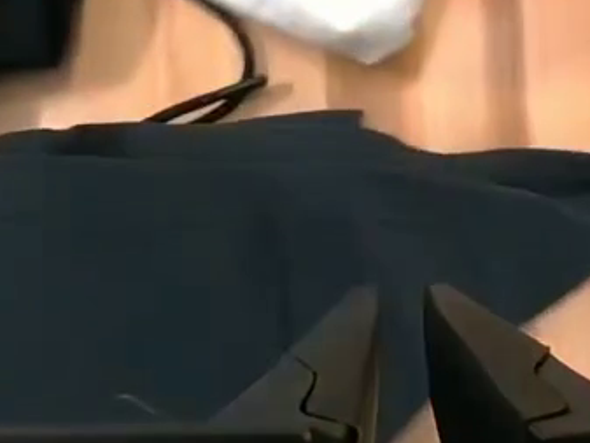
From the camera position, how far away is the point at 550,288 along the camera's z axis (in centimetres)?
19.1

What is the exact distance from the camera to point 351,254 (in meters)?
0.19

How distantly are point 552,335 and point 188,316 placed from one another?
0.15 m

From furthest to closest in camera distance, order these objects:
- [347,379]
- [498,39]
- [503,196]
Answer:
[498,39] → [503,196] → [347,379]

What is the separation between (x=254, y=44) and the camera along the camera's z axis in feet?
0.88

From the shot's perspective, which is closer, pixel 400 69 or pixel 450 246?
pixel 450 246

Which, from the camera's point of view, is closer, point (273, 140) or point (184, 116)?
point (273, 140)

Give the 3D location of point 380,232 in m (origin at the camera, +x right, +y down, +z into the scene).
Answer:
(0.029, 0.003, 0.189)

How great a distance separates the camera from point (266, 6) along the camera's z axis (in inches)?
9.70

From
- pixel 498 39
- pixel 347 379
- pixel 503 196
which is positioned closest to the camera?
pixel 347 379

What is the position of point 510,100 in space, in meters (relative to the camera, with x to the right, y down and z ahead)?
(0.096, -0.054, 0.243)

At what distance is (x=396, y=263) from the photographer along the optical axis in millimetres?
188

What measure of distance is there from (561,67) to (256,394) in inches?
9.00

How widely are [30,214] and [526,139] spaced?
19.8cm

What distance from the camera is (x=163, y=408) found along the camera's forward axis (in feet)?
0.62

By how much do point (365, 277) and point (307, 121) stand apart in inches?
2.27

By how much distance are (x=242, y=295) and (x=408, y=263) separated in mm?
56

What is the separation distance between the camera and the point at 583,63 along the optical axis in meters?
0.24

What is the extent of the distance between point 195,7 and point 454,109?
0.13 metres

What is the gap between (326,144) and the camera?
0.19m

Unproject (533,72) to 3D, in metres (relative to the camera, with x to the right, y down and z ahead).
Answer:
(0.106, -0.066, 0.241)

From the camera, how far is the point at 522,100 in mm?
242

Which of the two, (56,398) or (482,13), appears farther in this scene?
(482,13)
